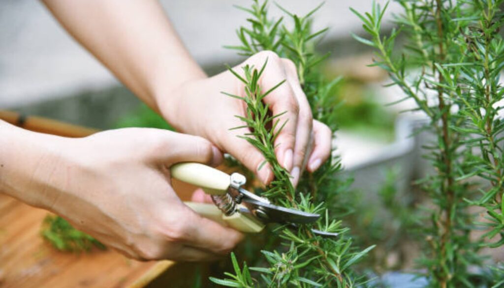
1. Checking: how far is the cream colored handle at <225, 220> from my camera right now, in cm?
79.2
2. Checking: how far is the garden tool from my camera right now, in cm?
74.8
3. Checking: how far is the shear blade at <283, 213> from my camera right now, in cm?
68.8
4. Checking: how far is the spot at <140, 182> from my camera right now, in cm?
76.4
